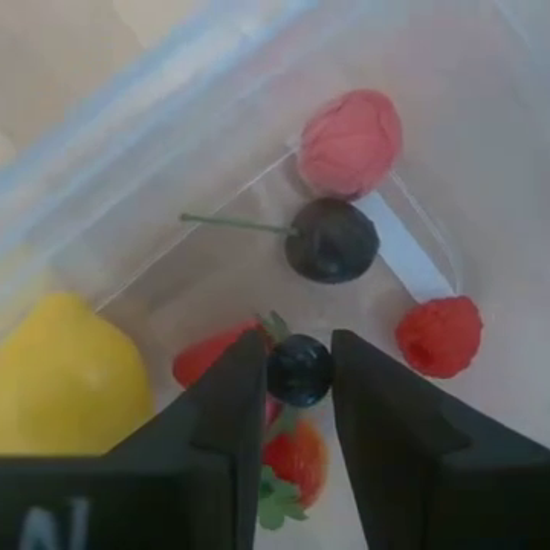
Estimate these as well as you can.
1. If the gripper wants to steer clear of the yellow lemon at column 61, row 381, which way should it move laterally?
right
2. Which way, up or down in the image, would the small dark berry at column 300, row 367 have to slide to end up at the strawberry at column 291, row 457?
down
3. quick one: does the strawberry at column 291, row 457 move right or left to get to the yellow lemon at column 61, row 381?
left
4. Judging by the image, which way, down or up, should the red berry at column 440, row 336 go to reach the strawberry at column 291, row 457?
down
